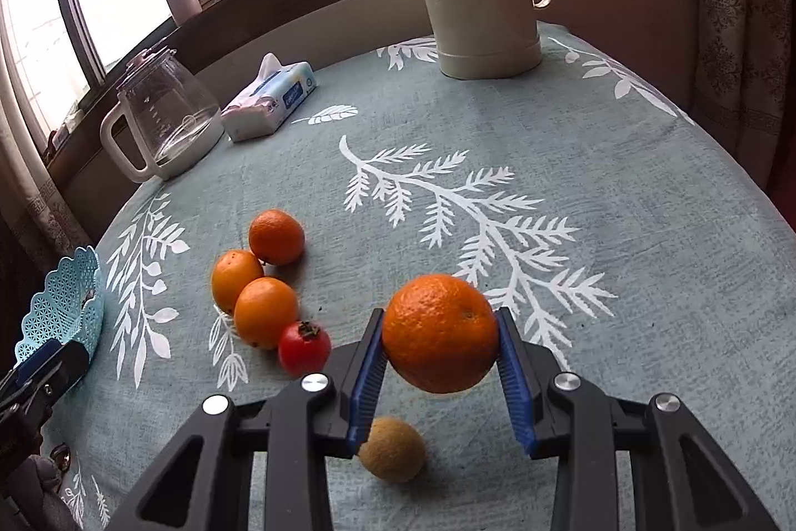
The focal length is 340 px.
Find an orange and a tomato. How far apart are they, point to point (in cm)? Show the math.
Orange: pixel (439, 333), depth ~ 9.4 cm
Tomato: pixel (304, 348), depth ~ 14.5 cm
Offset in the image plane ~ 6.9 cm
Depth offset = 14.5 - 9.4 = 5.1 cm
Straight-line distance = sqrt(offset in the image plane**2 + depth offset**2) = sqrt(6.9**2 + 5.1**2) = 8.6 cm
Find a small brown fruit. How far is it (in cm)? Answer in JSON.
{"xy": [393, 450], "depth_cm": 10.6}
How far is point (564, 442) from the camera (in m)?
0.062
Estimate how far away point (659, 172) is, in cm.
19.0
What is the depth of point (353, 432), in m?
0.065
